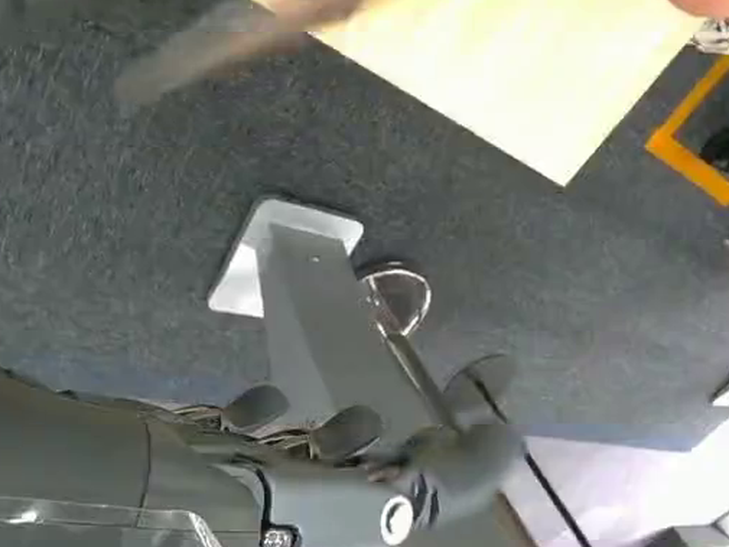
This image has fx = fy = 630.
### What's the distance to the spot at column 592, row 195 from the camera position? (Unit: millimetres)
About 1788 millimetres

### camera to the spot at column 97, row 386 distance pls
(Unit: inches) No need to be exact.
About 59 inches

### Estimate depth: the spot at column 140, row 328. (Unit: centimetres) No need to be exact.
About 145 centimetres

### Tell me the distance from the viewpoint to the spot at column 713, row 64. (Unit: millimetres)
About 1638 millimetres

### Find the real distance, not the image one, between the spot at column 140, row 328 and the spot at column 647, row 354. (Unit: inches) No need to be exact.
About 78 inches

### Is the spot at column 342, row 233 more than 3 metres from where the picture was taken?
No

